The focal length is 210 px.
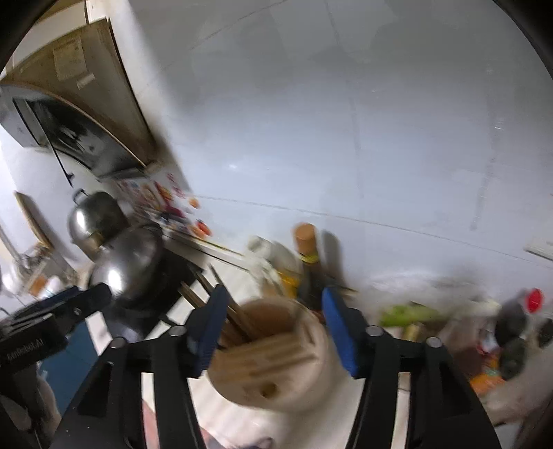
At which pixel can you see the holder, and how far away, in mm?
[277,373], 189 mm

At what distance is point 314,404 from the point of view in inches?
11.49

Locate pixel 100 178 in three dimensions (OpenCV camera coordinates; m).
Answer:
(-0.895, -0.282, 0.790)

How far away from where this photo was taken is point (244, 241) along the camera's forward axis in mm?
510

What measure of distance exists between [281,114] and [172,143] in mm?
285

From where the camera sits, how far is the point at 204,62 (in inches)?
8.50

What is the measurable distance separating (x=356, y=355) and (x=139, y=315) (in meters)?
0.696

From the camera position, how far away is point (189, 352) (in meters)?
0.067

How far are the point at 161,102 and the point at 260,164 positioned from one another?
0.256m

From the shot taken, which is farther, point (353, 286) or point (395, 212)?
point (353, 286)

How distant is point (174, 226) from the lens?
2.437 ft

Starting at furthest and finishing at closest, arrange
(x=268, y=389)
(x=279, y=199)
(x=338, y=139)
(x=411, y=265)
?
(x=279, y=199) > (x=411, y=265) > (x=338, y=139) > (x=268, y=389)

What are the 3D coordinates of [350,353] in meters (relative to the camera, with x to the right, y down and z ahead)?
(0.028, 0.046, 0.069)

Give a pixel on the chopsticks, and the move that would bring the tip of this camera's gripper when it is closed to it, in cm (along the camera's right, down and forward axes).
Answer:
(194, 297), offset (-8.8, 3.1, 7.9)

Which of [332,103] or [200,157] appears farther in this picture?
[200,157]

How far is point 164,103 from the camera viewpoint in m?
0.316

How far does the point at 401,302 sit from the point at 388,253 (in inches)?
3.19

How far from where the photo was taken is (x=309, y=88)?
0.619 ft

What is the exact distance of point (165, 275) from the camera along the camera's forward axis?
1.863ft
